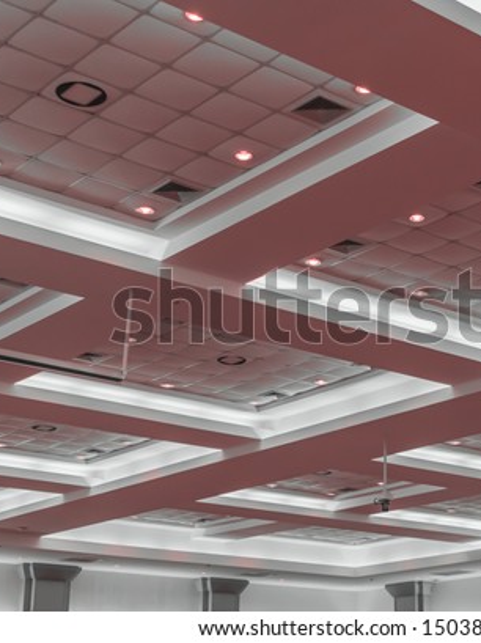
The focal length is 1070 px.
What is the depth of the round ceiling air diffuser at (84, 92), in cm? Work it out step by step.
Endpoints: (54, 88), (107, 99)
True size ≈ 36.7 cm
Size in the image = sqrt((107 - 54)^2 + (99 - 88)^2) = 54 px
Distance from the camera = focal length * true size / size in the image = 1070 * 36.7 / 54 = 727.2 cm
